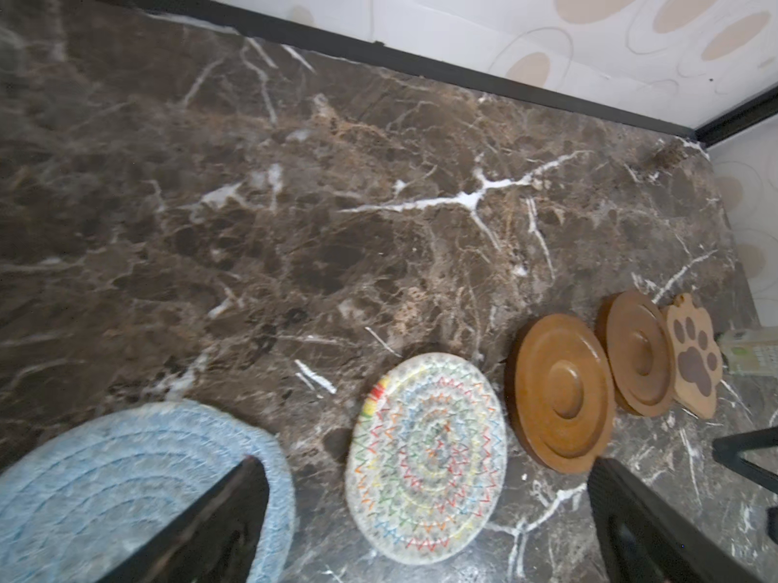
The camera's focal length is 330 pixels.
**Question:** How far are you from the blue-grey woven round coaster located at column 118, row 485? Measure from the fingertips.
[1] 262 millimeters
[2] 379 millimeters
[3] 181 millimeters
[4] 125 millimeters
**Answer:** 4

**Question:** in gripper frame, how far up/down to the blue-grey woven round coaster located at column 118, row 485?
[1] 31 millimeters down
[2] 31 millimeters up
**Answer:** 1

